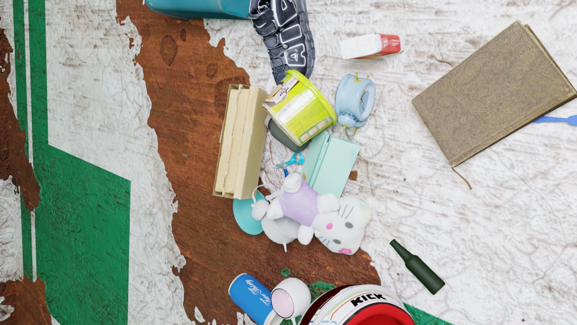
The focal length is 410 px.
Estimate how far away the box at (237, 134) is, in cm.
94.7
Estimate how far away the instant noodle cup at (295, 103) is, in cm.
84.4
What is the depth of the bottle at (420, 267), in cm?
79.5
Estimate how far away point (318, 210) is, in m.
0.812
